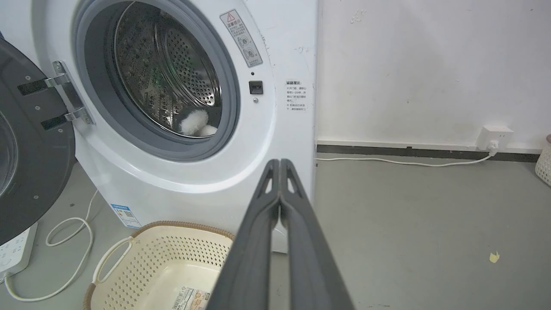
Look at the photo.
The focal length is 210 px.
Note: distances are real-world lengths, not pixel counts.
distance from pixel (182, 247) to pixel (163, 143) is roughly 307mm
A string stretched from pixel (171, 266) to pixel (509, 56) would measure 1315mm.
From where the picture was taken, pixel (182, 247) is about 617mm away.
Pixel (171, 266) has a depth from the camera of 633mm.
